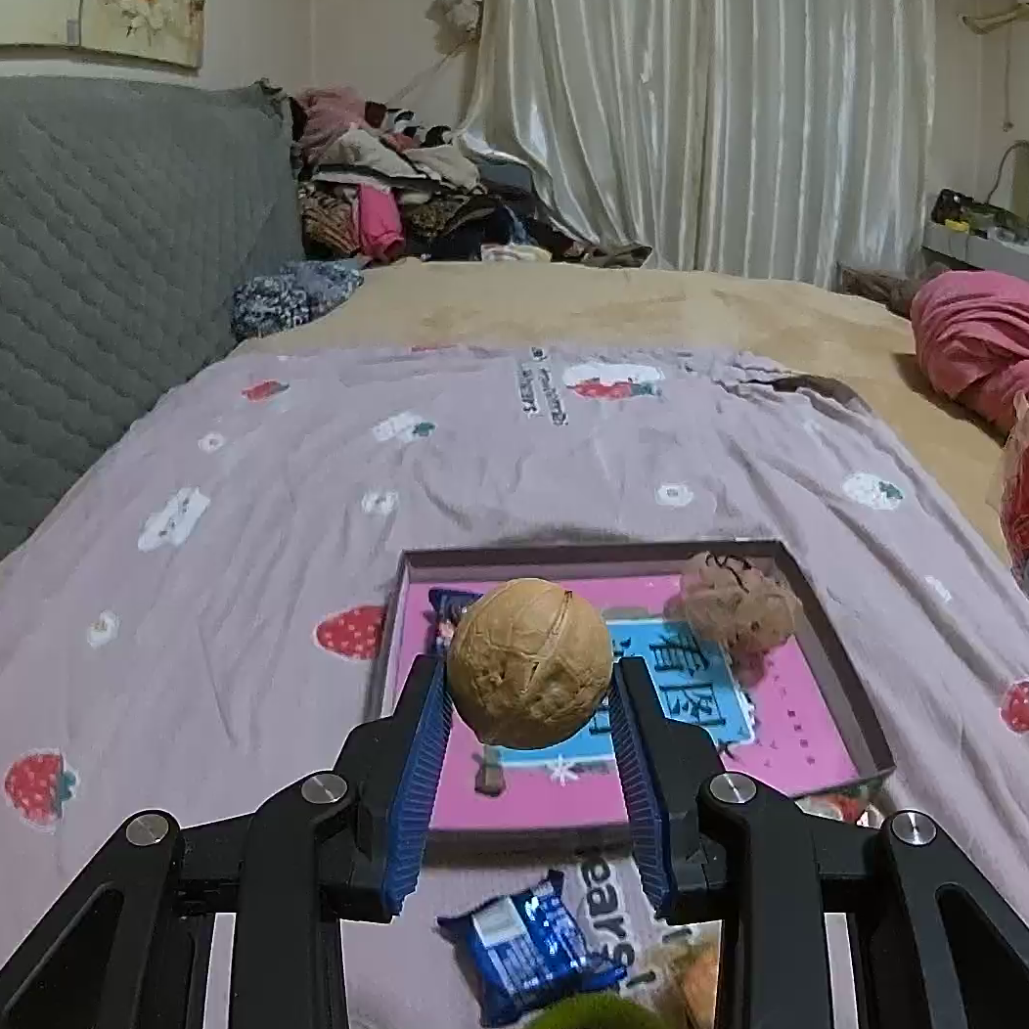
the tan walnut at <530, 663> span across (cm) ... 3.3
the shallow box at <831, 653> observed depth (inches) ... 14.9
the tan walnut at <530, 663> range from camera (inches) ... 4.2
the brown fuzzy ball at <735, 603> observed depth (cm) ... 38.8
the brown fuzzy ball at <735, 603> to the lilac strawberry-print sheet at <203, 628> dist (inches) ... 15.1
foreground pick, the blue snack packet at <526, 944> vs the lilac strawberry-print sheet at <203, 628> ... blue snack packet
